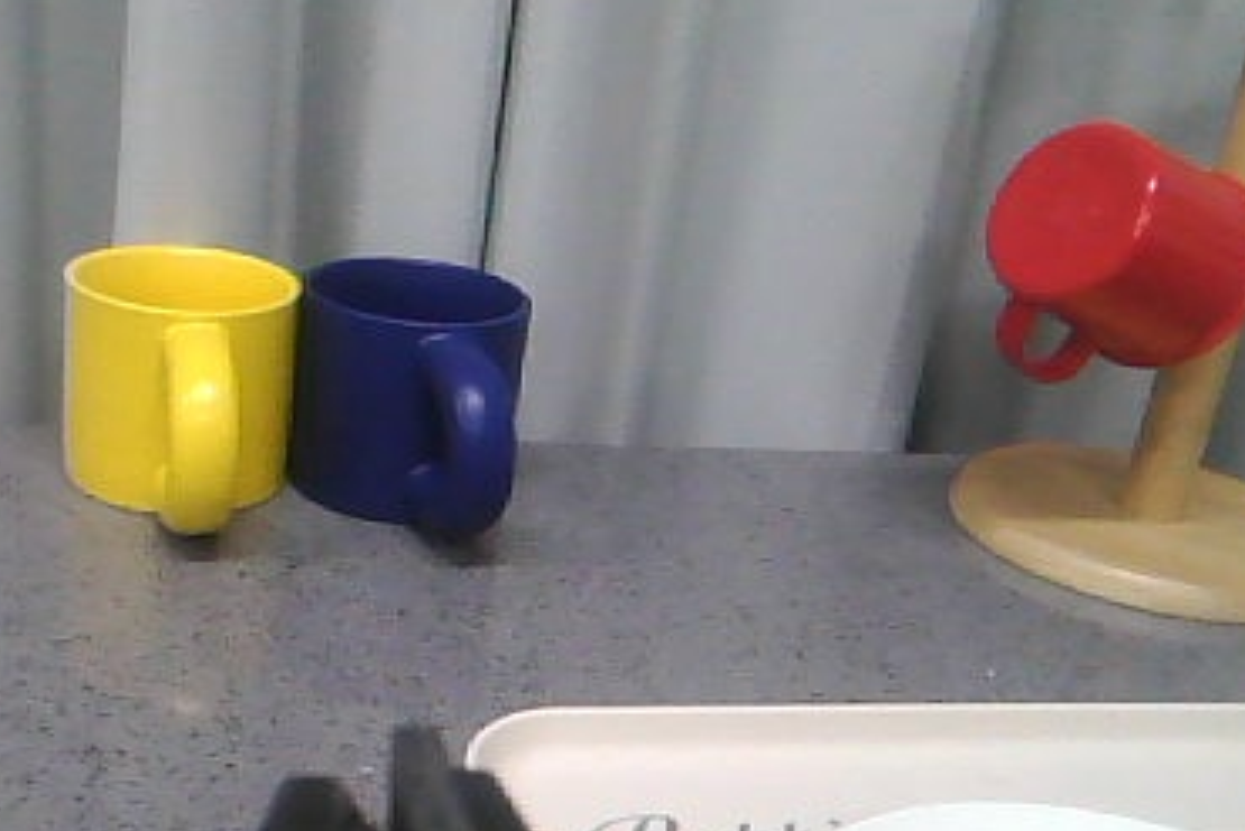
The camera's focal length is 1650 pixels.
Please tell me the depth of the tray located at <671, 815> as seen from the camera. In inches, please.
18.0 in.
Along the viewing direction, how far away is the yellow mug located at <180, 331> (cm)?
57.6 cm.
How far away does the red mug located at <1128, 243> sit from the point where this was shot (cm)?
55.5 cm.
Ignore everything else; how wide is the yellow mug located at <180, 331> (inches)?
3.3 in.
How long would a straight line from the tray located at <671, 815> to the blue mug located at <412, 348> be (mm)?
207 mm.
